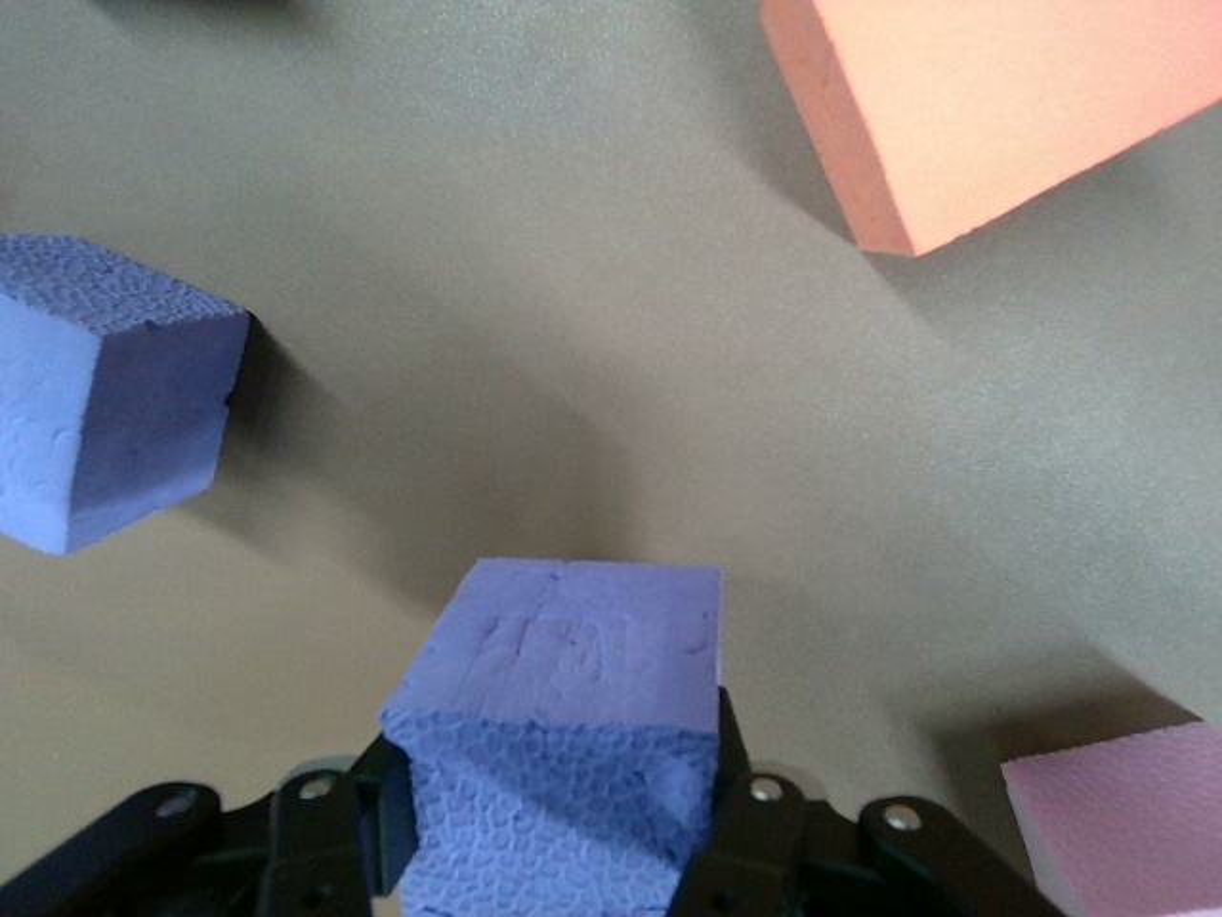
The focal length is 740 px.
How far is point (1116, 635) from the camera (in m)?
0.214
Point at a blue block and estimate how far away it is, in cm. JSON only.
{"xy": [121, 358], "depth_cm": 17.0}
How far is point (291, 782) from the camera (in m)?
0.117
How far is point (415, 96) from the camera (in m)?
0.192
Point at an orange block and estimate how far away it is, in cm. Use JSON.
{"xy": [948, 109], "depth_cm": 12.8}
